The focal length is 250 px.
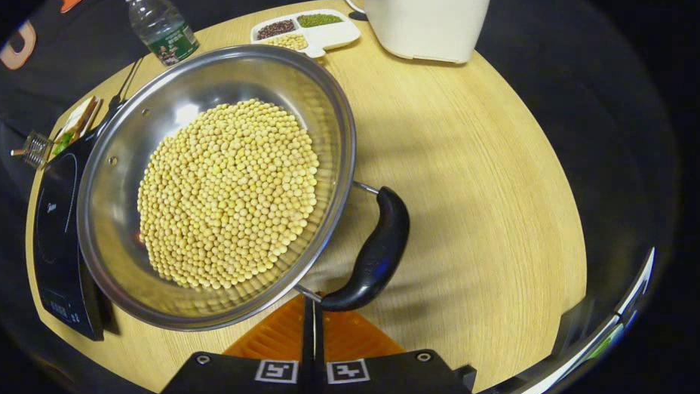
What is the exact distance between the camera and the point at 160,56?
0.185 meters

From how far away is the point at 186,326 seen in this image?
0.306ft

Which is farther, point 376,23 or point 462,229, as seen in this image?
point 376,23

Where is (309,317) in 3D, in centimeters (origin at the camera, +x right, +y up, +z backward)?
(-1.8, -6.8, -10.5)

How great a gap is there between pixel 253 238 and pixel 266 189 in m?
0.044

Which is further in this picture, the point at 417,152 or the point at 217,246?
the point at 417,152

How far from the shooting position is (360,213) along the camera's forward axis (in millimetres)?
187

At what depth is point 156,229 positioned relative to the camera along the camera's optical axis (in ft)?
0.546

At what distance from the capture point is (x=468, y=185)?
0.195m

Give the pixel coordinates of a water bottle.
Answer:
(159, 26)

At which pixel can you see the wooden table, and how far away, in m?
(468,178), 0.197 m

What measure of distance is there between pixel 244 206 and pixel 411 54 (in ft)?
0.861

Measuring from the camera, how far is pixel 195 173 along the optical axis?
0.604ft

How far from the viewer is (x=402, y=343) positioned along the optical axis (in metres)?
0.151

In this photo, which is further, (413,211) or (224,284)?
(413,211)

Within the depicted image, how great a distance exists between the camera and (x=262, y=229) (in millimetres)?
166

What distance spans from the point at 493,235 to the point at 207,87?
0.312 metres

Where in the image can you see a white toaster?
(423,8)

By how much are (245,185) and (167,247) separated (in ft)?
0.318

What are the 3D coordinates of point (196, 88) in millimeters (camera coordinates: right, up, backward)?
(-152, 127, -186)
